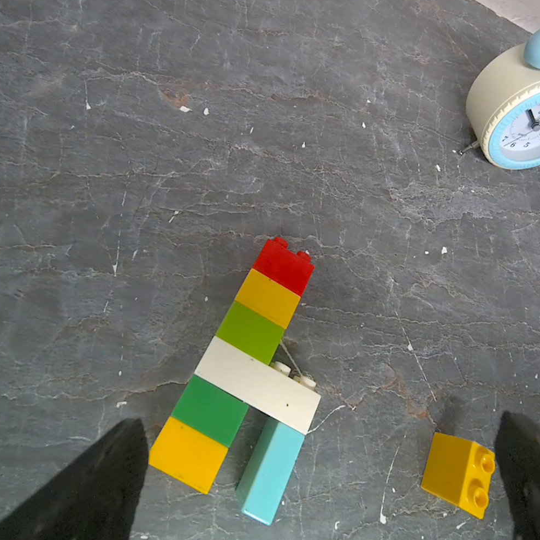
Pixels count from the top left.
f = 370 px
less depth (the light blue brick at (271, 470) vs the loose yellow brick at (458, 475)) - the light blue brick
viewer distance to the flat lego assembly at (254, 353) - 8 in
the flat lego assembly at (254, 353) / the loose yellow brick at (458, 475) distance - 5 in
